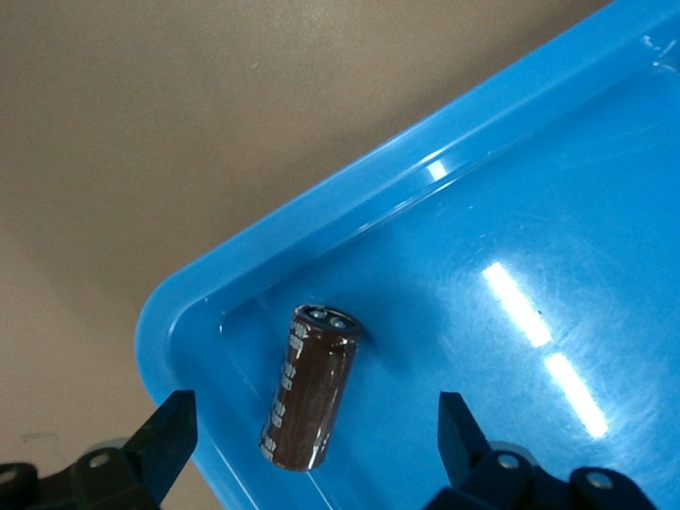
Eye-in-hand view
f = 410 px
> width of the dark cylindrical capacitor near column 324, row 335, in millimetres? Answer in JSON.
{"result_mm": 24}
